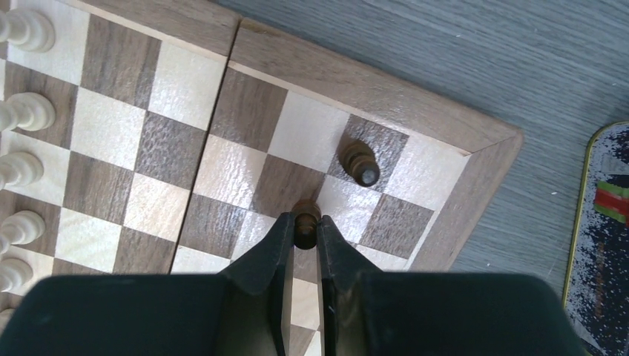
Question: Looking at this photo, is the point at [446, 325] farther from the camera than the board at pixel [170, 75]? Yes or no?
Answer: no

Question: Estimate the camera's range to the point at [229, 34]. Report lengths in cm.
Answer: 13.3 cm

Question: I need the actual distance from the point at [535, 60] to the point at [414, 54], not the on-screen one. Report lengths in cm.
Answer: 6.4 cm

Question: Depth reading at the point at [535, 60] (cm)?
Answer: 16.5 cm

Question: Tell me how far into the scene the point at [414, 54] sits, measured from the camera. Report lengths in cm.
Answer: 16.2 cm

